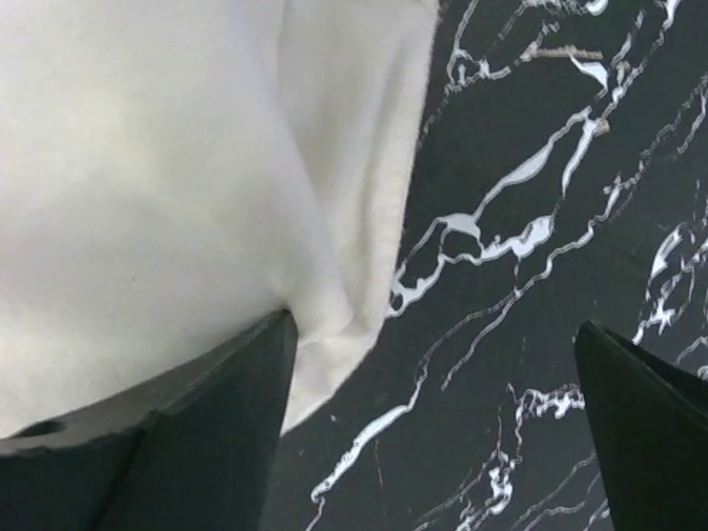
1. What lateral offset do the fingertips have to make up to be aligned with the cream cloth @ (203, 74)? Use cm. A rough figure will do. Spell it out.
left by five centimetres
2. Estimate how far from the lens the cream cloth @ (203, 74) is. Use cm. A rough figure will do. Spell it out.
eleven centimetres
